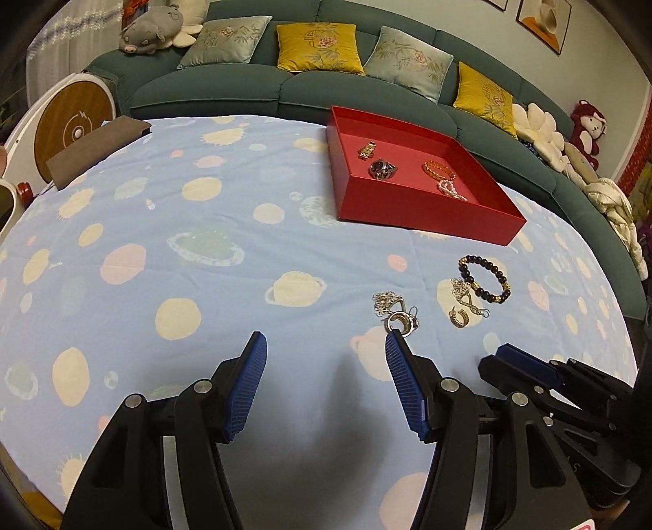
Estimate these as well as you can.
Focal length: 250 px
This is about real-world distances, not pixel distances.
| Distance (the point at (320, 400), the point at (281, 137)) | 35 centimeters |
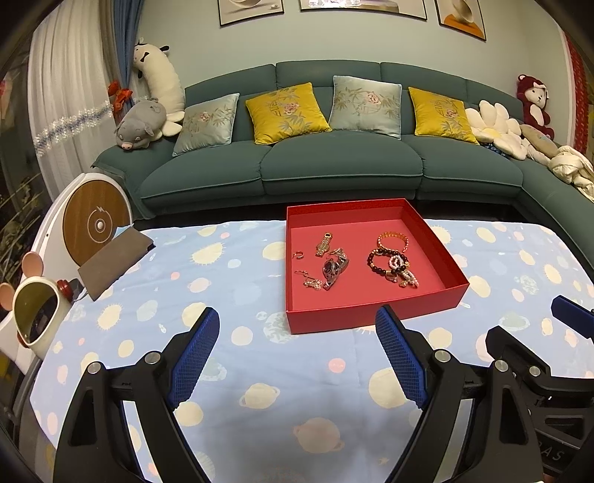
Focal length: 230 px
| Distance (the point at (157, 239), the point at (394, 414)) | 56 centimeters |
